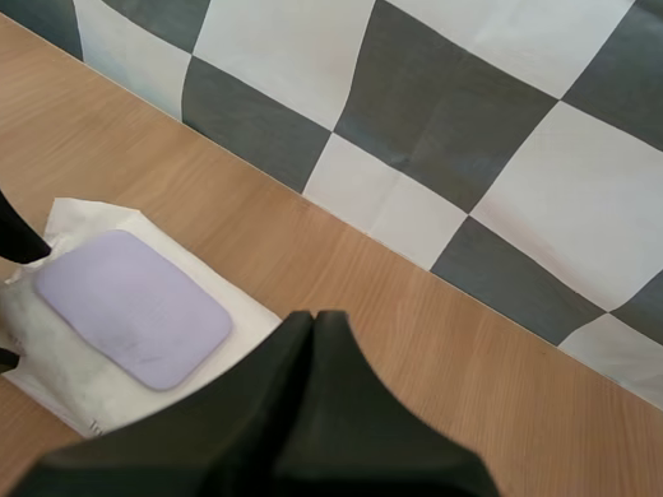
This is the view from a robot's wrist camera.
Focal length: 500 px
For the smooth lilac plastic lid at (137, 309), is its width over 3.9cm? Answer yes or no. yes
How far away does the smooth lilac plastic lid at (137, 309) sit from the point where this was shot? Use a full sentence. In this image, the depth of the smooth lilac plastic lid at (137, 309) is roughly 30.1cm.
